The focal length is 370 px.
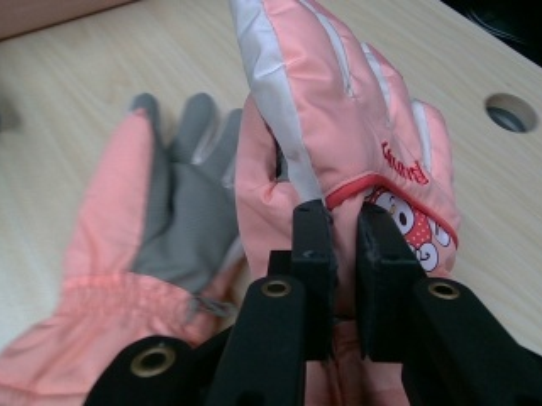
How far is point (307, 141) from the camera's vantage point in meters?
0.10

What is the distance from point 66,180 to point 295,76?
22.8cm

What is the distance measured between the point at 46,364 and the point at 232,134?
0.591ft

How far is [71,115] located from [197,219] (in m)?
0.16

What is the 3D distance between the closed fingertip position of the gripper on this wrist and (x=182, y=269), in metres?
0.11

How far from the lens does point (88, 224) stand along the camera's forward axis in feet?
0.67

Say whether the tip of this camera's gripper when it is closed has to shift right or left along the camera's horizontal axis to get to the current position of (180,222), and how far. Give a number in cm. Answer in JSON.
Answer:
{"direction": "left", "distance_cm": 6.9}

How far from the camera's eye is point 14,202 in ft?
0.86

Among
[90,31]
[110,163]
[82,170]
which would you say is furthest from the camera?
[90,31]

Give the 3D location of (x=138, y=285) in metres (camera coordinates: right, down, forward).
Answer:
(-0.066, 0.041, 0.191)

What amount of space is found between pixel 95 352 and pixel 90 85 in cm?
23.3

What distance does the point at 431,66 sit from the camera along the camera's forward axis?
13.30 inches

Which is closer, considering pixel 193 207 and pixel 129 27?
pixel 193 207

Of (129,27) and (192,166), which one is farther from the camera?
(129,27)

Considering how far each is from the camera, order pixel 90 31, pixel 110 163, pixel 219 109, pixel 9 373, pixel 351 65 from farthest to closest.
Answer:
pixel 90 31 > pixel 219 109 > pixel 110 163 > pixel 9 373 > pixel 351 65

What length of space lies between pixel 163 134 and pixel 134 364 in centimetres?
25.4

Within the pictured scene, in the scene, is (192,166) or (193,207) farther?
(192,166)

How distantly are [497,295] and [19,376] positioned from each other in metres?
0.26

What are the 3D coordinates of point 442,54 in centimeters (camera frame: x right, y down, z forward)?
(16.9, -14.6, 34.7)

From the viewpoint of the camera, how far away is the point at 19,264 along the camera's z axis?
239mm

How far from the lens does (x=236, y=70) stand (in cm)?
32.9

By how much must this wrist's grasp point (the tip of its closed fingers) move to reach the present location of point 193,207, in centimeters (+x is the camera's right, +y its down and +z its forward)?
(-6.3, -0.4, 11.1)

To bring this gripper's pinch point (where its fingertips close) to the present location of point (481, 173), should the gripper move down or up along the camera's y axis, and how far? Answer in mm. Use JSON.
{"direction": "up", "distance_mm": 30}

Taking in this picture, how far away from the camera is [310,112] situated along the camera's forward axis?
0.10 m

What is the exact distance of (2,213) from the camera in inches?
10.11

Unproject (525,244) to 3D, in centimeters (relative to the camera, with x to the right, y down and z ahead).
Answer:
(18.2, 3.0, 24.7)

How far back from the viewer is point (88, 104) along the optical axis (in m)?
0.31
